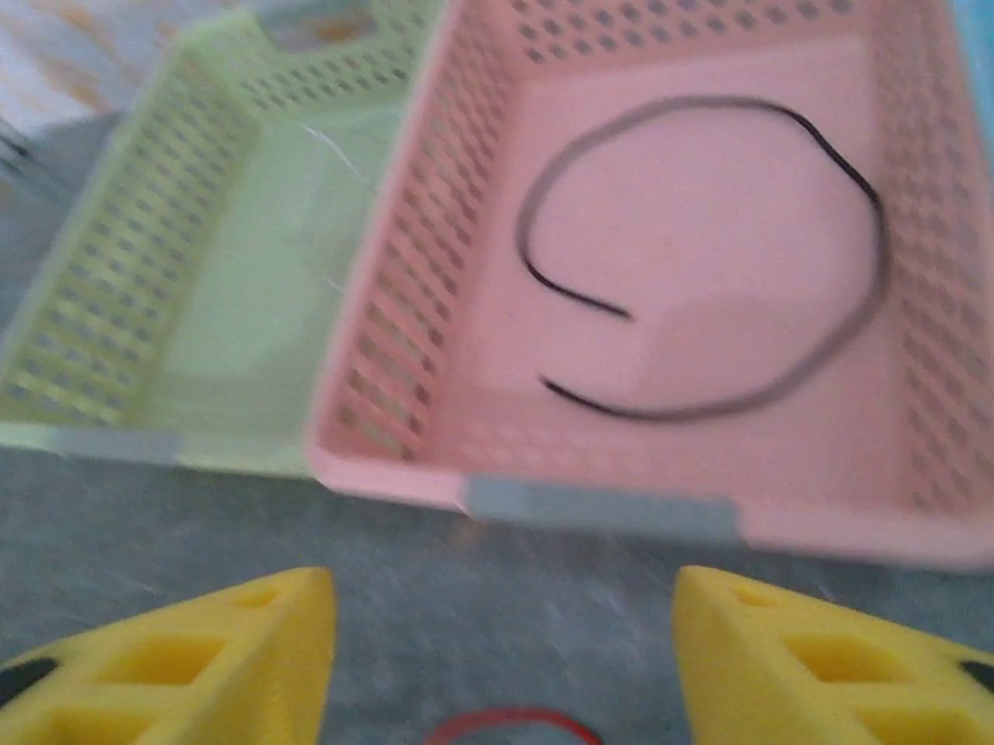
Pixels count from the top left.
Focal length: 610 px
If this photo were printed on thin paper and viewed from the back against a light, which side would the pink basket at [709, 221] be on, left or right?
Left
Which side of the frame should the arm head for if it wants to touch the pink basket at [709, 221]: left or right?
Right
